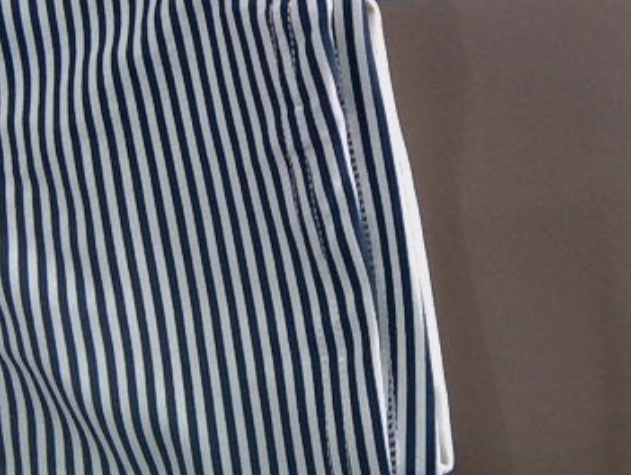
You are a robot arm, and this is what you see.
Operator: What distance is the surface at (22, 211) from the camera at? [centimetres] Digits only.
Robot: 29.0
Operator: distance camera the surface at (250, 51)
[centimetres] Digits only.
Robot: 26.8
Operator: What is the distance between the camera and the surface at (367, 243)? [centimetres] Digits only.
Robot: 27.7
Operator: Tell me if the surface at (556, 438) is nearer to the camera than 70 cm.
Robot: Yep
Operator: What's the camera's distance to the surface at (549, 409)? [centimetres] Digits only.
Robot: 27.7
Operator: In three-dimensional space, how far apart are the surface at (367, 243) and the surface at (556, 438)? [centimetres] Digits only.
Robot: 8.8
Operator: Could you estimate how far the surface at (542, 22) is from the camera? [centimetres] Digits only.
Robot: 27.2
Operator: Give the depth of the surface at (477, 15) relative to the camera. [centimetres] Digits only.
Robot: 27.5
